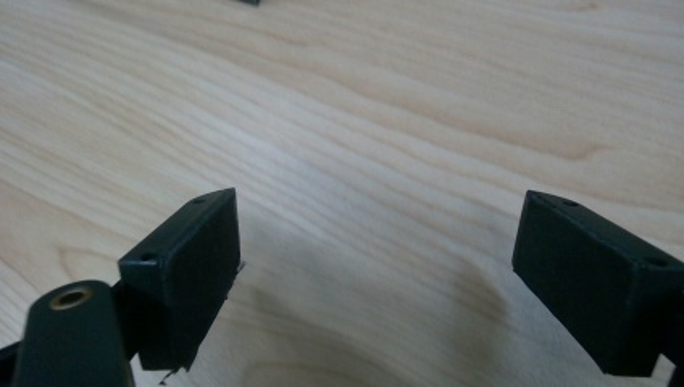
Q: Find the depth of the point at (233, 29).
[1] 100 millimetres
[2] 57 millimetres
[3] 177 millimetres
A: 3
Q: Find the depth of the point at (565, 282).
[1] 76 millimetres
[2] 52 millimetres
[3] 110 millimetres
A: 1
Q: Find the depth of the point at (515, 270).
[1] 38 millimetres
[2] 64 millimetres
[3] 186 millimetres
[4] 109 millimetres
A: 4
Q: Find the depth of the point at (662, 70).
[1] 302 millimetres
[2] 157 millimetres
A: 2
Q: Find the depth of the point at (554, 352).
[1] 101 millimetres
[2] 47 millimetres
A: 1
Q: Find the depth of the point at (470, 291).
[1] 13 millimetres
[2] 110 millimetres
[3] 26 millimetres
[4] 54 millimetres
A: 2
